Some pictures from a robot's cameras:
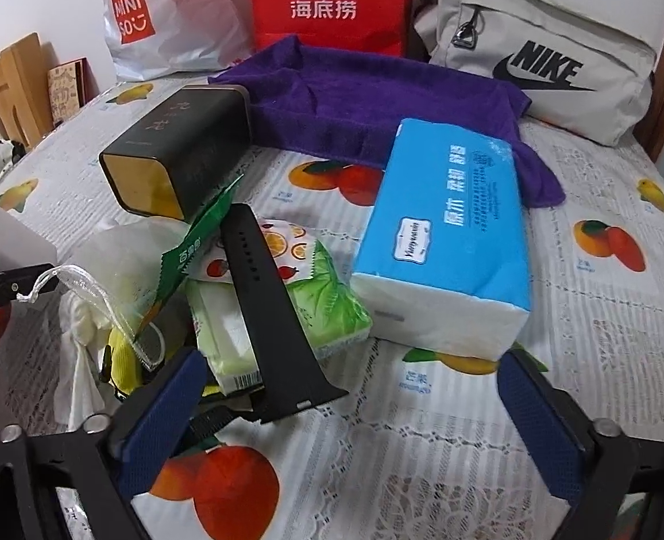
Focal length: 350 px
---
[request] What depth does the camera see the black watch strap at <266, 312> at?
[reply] 13.9 cm
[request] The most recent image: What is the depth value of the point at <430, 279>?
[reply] 15.1 cm
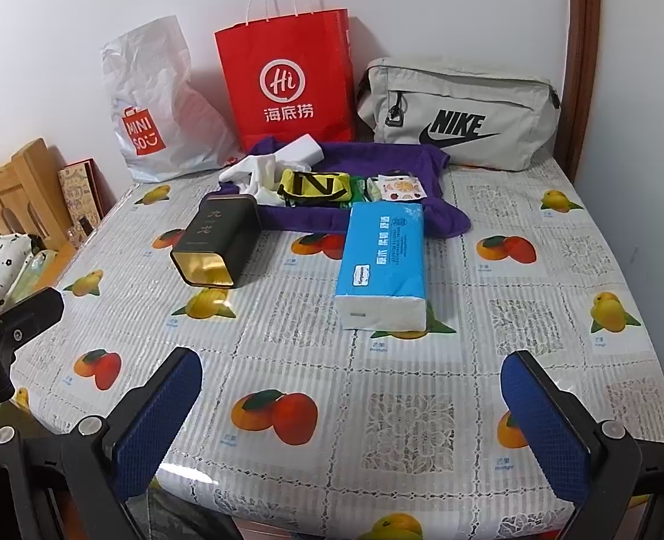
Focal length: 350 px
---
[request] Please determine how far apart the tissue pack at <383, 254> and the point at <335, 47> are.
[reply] 39.9 cm
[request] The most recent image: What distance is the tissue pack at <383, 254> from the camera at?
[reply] 35.9 cm
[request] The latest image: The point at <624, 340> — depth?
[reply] 29.2 cm
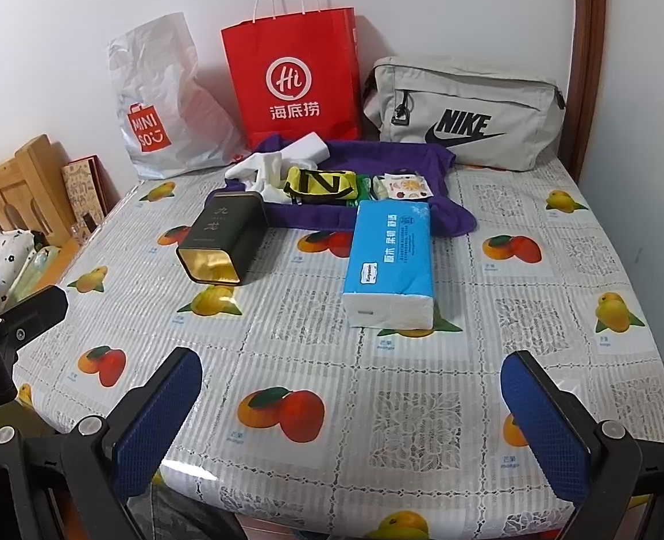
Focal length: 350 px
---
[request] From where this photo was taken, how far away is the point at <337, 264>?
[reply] 44.5 cm
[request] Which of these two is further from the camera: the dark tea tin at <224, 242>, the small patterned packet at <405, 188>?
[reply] the small patterned packet
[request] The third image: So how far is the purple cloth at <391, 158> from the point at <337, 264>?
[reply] 25.8 cm
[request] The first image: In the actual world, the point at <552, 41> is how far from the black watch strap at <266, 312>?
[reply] 45.1 cm
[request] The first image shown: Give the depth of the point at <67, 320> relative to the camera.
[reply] 15.4 cm
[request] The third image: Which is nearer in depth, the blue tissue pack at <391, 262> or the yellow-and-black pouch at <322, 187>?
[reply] the blue tissue pack
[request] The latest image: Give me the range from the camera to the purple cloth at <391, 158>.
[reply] 59.3 cm
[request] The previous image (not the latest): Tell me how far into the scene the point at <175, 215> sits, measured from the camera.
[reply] 57.4 cm
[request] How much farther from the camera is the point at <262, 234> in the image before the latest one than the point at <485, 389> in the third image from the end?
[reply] 33.4 cm
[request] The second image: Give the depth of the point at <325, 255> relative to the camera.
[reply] 45.8 cm
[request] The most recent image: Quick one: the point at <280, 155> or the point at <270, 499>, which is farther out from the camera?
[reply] the point at <280, 155>
